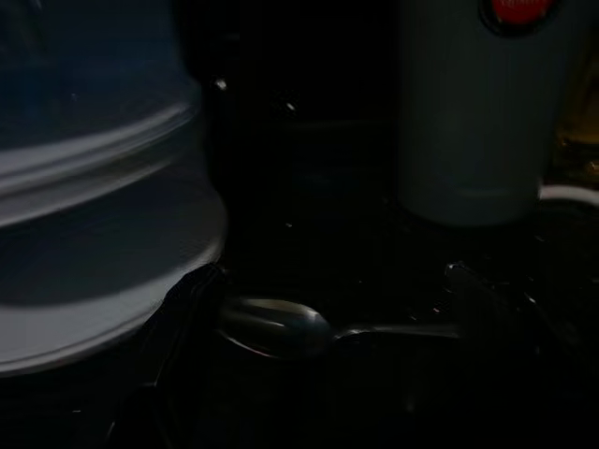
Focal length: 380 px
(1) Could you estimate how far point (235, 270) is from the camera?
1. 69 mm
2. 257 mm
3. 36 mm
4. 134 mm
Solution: 2
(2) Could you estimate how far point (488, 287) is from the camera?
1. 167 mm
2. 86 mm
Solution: 2
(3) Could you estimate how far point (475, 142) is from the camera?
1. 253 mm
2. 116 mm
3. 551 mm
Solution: 1
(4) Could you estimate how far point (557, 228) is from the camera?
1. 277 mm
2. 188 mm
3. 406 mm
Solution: 1
